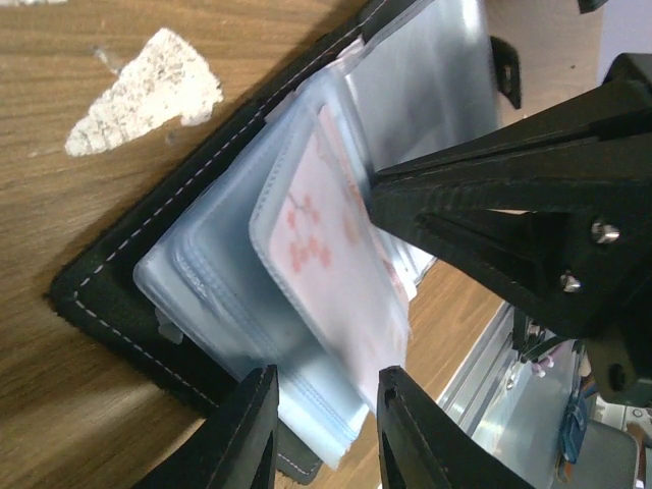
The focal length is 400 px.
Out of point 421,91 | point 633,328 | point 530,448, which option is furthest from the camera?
point 530,448

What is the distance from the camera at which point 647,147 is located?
0.298 feet

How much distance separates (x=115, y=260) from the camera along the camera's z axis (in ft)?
0.237

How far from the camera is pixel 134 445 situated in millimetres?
83

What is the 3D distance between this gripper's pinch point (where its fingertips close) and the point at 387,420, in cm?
1.6

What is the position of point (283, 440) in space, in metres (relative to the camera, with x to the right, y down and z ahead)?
(-0.012, 0.055, 0.114)

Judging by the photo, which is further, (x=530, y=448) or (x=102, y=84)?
(x=530, y=448)

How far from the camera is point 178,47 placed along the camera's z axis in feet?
0.259

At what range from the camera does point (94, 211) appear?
0.234ft

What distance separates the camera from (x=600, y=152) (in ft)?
0.312

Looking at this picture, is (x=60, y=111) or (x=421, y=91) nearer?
(x=60, y=111)

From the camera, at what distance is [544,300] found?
4.80 inches

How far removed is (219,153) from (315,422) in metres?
0.077

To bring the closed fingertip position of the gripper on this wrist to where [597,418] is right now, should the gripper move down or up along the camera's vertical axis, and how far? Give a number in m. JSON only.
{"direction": "down", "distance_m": 0.461}

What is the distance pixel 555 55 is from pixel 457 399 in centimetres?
28.1

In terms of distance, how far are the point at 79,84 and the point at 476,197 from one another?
0.093 meters

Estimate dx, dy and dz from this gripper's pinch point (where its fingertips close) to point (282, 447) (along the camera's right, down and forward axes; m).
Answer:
(-0.013, 0.023, 0.019)

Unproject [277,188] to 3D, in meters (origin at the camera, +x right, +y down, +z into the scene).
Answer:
(-0.010, -0.012, 0.082)

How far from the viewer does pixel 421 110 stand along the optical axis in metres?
0.134

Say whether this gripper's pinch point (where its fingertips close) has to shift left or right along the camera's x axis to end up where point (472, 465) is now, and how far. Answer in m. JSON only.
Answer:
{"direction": "right", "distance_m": 0.019}

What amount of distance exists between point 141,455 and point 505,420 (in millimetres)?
344

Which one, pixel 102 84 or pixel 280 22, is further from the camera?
pixel 280 22

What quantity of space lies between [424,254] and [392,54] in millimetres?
73

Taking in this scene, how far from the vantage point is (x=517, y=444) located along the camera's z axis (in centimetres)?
40.5

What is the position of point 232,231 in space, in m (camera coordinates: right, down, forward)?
(-0.018, -0.003, 0.080)

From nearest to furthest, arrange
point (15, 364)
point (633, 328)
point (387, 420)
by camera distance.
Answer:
point (15, 364) < point (387, 420) < point (633, 328)

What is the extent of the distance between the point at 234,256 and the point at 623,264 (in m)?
0.096
